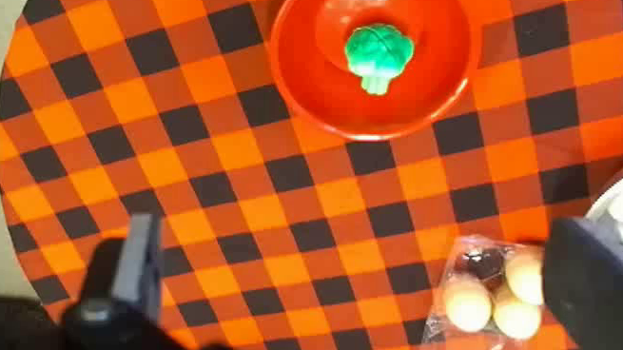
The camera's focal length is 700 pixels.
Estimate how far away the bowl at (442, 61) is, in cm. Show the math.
Actual size ≈ 16.0 cm
Opposite edges: (272, 71), (470, 24)
Size in pixels = √((470 - 272)² + (71 - 24)²) = 204 px
Depth = focal length · actual size / size in pixels = 700 · 16.0 / 204 = 54.9 cm
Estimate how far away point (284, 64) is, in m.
0.594
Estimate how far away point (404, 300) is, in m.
0.782
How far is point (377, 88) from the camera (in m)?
0.598
